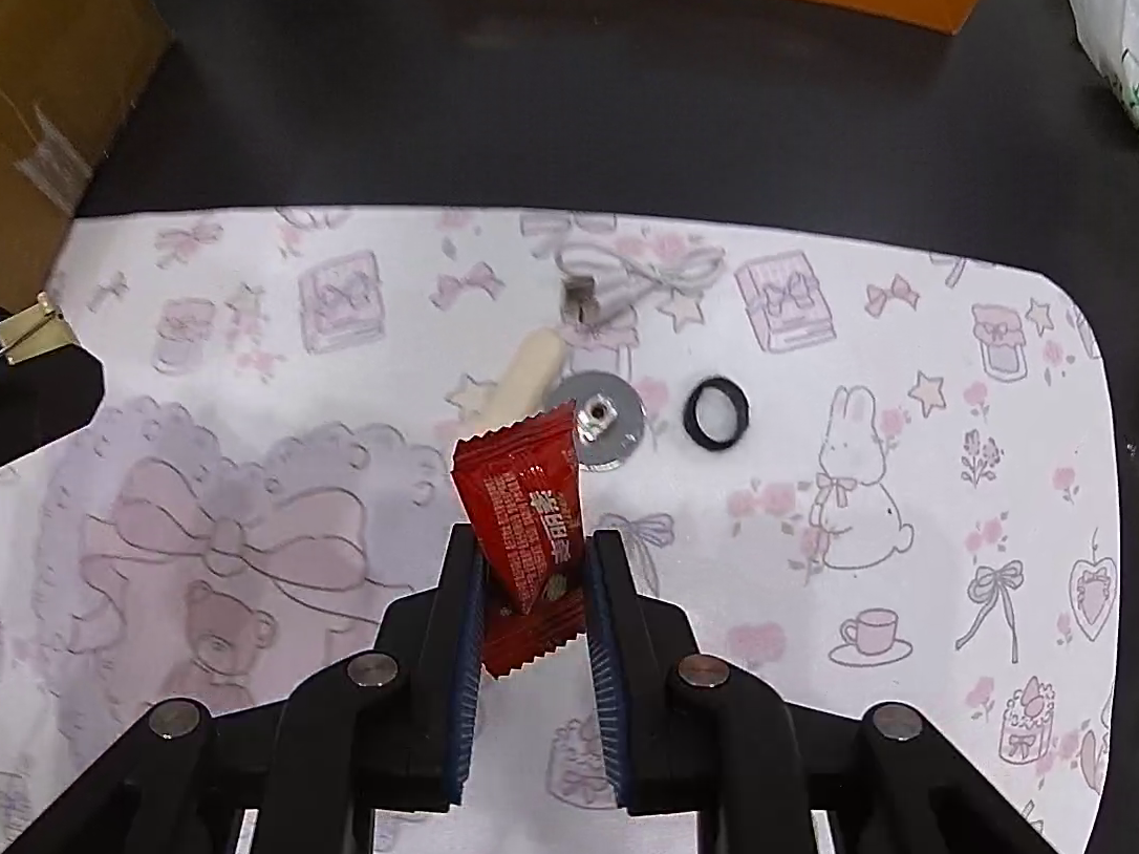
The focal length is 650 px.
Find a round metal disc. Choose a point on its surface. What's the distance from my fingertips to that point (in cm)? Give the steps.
Where the fingertips would meet: at (533, 561), depth ≈ 12.9 cm
Round metal disc: at (604, 402), depth ≈ 24.6 cm
Forward = object depth − fingertip depth = 24.6 − 12.9 = 11.7 cm
Right of the fingertips ≈ 2.8 cm
Down from the fingertips ≈ -2.9 cm
Total distance = √(forward² + right² + down²) = √(11.7² + 2.8² + (-2.9)²) = 12.4 cm
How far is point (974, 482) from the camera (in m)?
0.223
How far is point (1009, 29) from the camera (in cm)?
30.9
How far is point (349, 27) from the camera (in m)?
0.332
